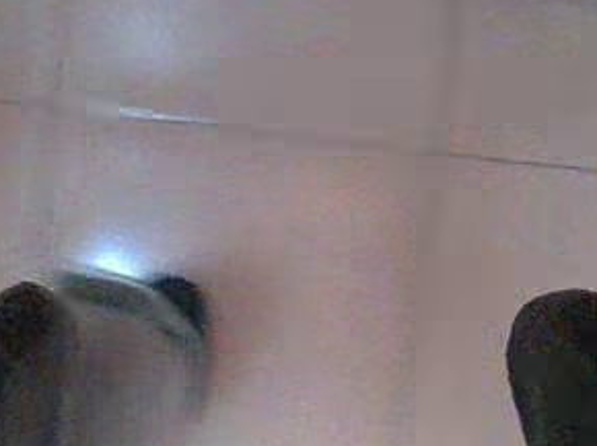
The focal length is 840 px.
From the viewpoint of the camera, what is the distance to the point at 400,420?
0.63 meters

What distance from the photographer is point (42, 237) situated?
0.62m

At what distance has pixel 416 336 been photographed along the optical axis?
2.074 feet

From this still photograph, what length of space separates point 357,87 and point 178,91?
134 millimetres

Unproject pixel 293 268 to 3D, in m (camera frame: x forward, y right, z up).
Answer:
(0.630, -0.005, -0.035)

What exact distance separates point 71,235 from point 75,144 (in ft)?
0.23

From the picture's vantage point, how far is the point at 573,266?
25.37 inches

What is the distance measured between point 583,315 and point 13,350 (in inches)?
2.40

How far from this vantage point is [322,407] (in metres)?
0.63

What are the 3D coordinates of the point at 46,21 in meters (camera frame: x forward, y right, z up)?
(0.616, -0.189, 0.151)

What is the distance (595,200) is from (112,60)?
1.231 feet

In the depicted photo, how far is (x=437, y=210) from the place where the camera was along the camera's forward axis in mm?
638

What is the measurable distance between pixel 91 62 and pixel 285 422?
1.006 ft

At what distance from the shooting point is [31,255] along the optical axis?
2.022ft

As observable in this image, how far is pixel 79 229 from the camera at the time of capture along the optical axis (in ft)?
2.04

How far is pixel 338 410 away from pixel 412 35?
0.29 metres

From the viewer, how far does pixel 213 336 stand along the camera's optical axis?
0.62 metres

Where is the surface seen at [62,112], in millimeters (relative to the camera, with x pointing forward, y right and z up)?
(618, -178, 84)
